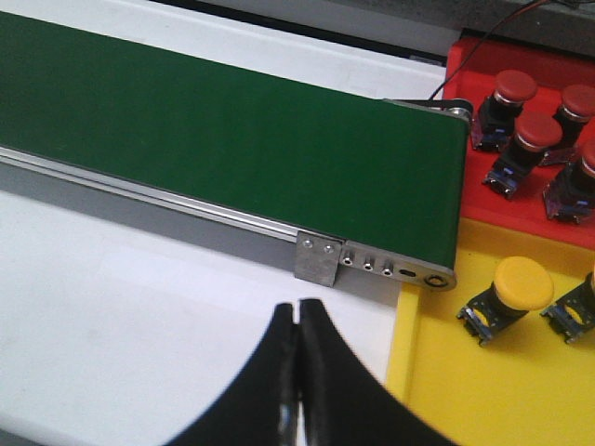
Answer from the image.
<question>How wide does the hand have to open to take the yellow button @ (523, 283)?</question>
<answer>about 0.037 metres</answer>
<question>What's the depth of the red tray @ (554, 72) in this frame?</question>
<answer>about 0.510 metres</answer>
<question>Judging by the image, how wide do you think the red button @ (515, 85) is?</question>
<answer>about 0.035 metres</answer>
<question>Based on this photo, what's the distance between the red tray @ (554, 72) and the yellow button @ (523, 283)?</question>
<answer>about 0.324 metres</answer>
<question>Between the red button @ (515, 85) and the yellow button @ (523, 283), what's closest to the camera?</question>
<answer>the yellow button</answer>
